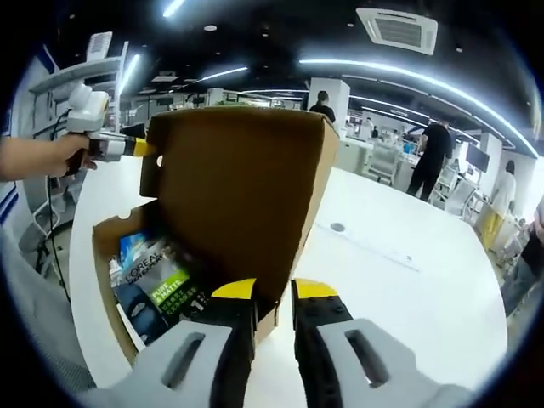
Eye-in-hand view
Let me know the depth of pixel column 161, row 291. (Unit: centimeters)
15.0 cm
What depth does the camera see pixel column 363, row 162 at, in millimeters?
2929 mm
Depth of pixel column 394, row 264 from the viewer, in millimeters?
314 mm
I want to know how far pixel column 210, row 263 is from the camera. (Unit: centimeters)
21.0 cm
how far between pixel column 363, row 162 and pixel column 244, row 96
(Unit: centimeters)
503.9 cm
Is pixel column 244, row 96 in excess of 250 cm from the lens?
Yes
